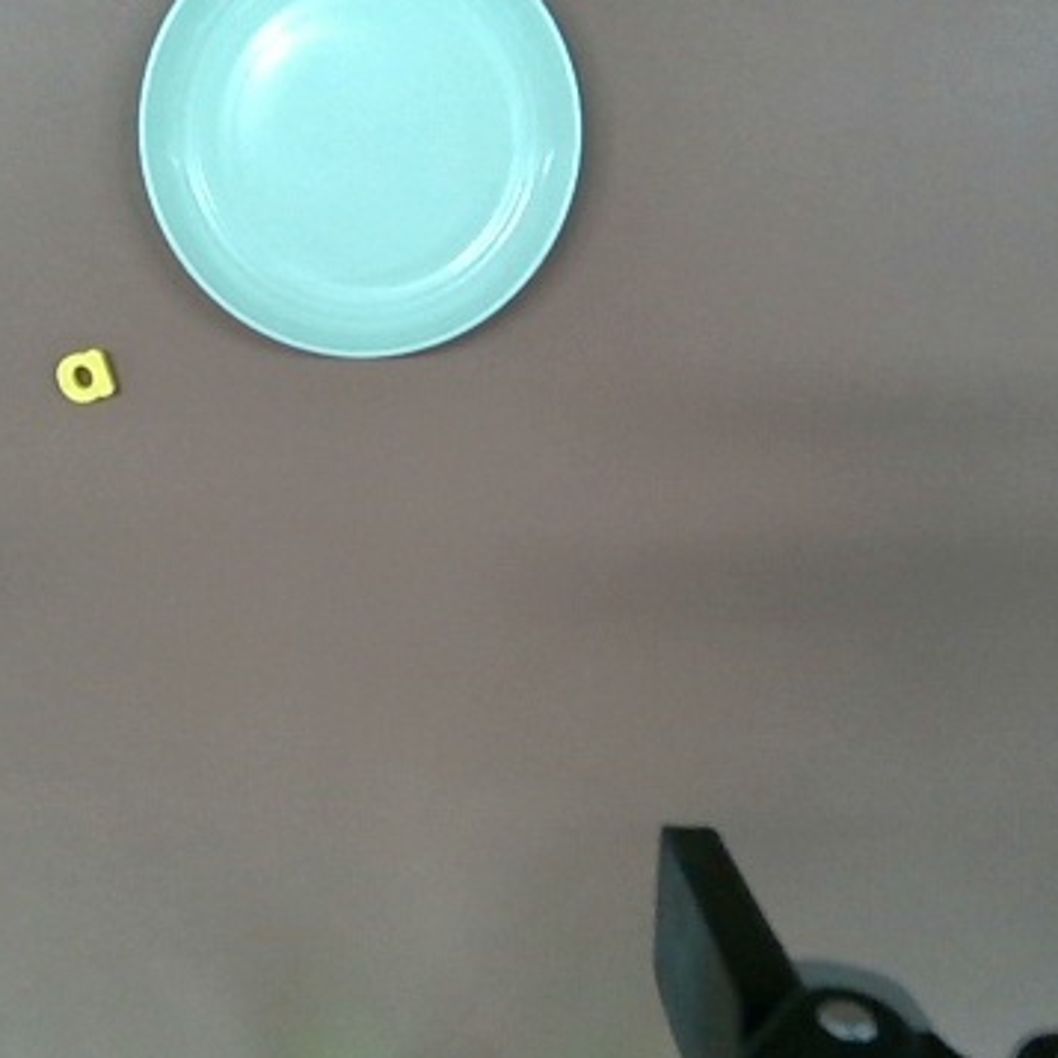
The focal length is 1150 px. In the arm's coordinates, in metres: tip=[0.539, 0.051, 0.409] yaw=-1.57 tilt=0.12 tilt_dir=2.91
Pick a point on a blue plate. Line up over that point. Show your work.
Blue plate: pixel (357, 125)
Where the gripper would land: (399, 362)
Offset right in the picture ≈ -0.018 m
Offset up in the picture ≈ 0.113 m
Picture right, in the arm's axes = (cos(yaw), sin(yaw)) = (cos(-1.57), sin(-1.57)) = (0.001, -1.000)
Picture up, in the arm's axes = (-sin(yaw), cos(yaw)) = (1.000, 0.001)
Move = offset right × picture right + offset up × picture up = -0.018 × (0.001, -1.000) + 0.113 × (1.000, 0.001) = (0.113, 0.018) m
New position = tip + move = (0.539, 0.051) + (0.113, 0.018) = (0.652, 0.069) m
Length of the move = √(0.113² + 0.018²) = 0.114 m
Lined up before the move (within 0.02 m)? 0.114 ≥ 0.02, so no
